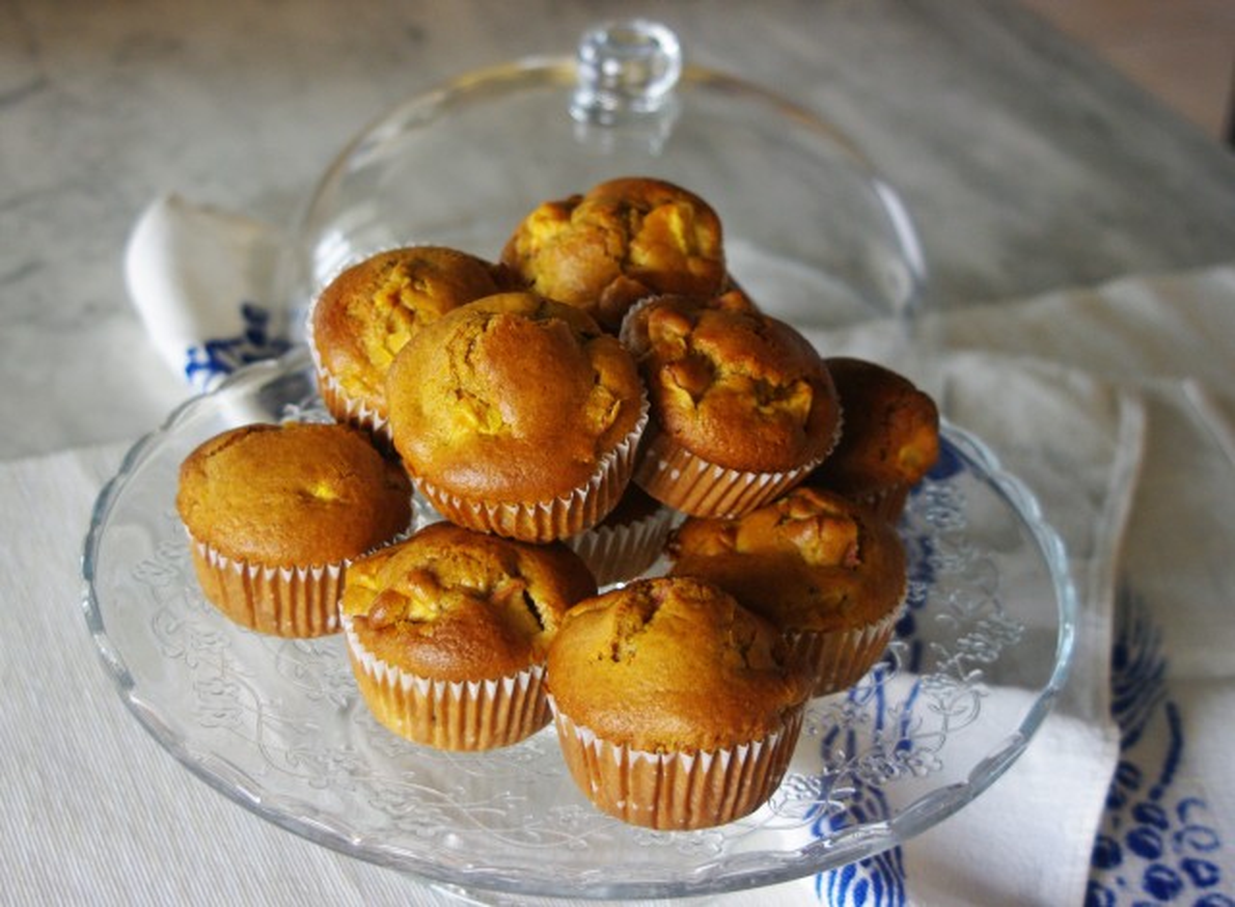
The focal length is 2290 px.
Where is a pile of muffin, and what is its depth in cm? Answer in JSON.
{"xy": [577, 502], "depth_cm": 64.1}
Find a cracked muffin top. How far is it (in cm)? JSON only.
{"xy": [512, 398], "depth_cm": 62.9}
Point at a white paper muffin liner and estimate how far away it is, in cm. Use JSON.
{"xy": [676, 776], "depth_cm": 59.8}
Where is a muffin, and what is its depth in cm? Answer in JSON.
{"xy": [674, 703], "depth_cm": 59.2}
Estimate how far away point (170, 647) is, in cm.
64.9
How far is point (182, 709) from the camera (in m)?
0.62
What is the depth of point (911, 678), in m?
0.67
